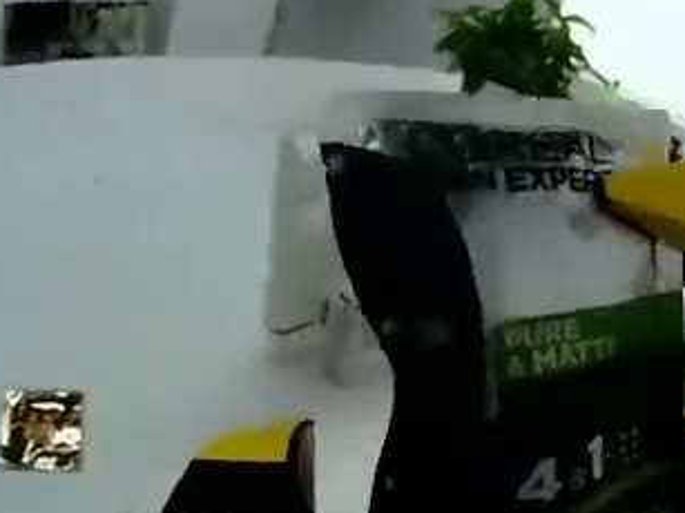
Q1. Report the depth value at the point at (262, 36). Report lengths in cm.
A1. Looking through the camera, the point at (262, 36) is about 281.8 cm away.

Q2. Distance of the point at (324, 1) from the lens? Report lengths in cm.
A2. The depth of the point at (324, 1) is 300.7 cm.

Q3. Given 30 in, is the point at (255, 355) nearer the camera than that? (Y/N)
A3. Y.

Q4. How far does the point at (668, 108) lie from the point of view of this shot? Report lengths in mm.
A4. Looking through the camera, the point at (668, 108) is about 1751 mm away.

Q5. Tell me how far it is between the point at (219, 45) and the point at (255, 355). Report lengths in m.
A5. The distance of the point at (219, 45) from the point at (255, 355) is about 2.755 m.

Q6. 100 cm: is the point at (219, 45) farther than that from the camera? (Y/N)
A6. Y.

